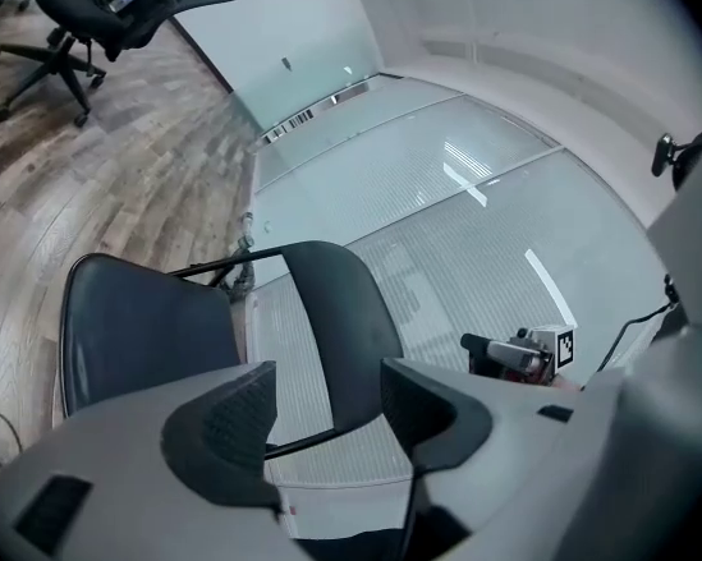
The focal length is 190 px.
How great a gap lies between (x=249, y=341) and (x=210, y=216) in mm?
862

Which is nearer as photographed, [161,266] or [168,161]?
[161,266]

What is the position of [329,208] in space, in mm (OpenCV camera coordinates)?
(-143, -489, 1252)

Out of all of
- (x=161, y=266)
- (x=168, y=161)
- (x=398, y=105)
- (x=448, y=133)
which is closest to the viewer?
(x=161, y=266)

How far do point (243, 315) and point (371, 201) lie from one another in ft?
3.503

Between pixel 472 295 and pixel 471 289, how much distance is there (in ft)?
0.096

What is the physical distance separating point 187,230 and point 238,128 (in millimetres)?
2269

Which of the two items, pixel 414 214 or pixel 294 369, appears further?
pixel 414 214

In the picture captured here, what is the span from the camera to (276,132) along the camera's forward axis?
287.4 centimetres

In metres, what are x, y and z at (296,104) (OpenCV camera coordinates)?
(-0.901, -3.127, 2.549)

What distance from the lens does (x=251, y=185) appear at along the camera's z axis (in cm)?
178.6

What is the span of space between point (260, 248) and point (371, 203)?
0.861 metres

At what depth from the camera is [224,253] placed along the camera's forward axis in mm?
1072

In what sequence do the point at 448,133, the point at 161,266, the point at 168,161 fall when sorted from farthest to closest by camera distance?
1. the point at 448,133
2. the point at 168,161
3. the point at 161,266

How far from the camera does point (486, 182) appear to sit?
96.0cm

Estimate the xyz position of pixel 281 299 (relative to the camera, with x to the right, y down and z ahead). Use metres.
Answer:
(-0.405, 0.117, 1.089)

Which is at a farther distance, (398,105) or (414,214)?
(398,105)

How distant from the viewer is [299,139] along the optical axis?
1.943 m

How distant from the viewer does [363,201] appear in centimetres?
118.2

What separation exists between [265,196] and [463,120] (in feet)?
6.308

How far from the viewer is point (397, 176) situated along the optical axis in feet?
3.886

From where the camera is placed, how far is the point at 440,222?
3.140ft

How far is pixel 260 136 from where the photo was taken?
8.939 feet
